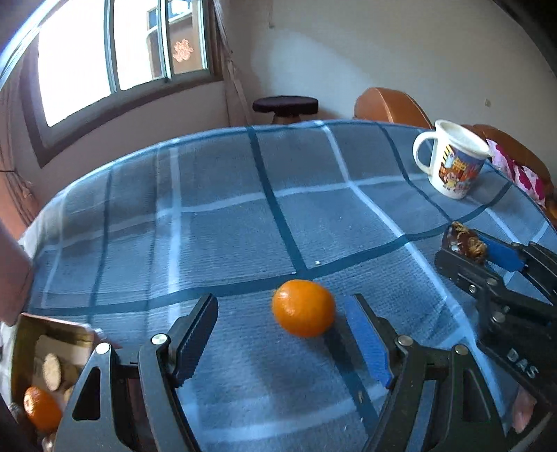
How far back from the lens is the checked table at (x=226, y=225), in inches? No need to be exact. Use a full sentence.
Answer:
The checked table at (x=226, y=225) appears at a camera distance of 8 inches.
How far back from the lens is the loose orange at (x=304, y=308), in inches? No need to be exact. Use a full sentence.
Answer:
The loose orange at (x=304, y=308) appears at a camera distance of 5 inches.
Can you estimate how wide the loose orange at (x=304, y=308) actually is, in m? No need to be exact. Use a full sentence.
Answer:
The true width of the loose orange at (x=304, y=308) is 0.04 meters.
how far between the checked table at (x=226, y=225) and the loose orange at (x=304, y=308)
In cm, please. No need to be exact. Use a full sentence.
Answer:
Going straight from the checked table at (x=226, y=225) to the loose orange at (x=304, y=308) covers 12 centimeters.
